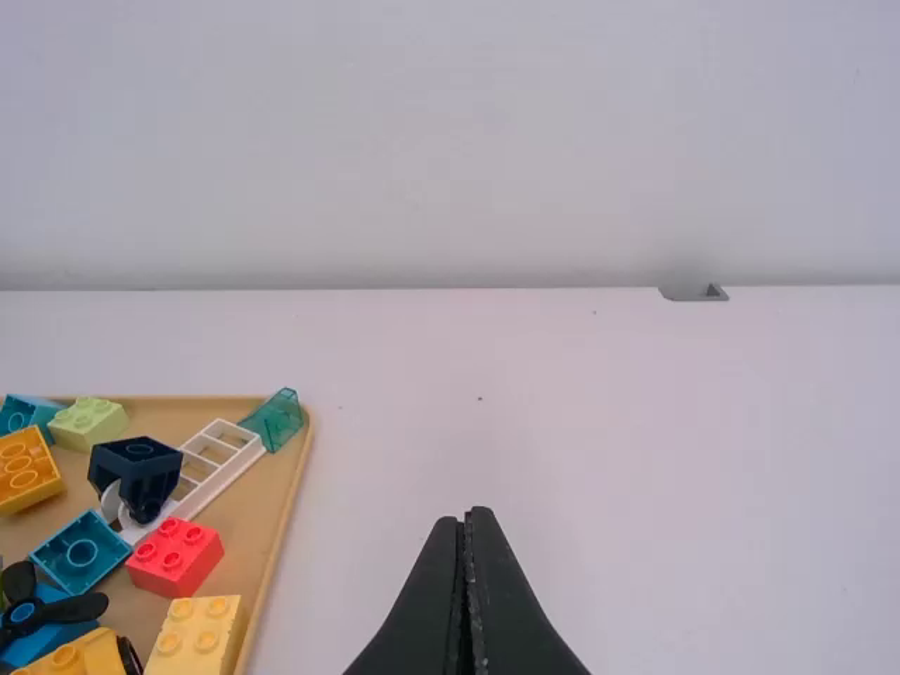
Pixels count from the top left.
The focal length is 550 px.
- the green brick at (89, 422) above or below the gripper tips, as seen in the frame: above
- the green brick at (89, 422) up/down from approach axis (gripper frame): down by 5.2 inches
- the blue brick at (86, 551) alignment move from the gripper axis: left by 7.6 inches / down by 5.8 inches
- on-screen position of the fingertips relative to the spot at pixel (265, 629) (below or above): above
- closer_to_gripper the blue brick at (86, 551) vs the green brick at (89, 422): blue brick
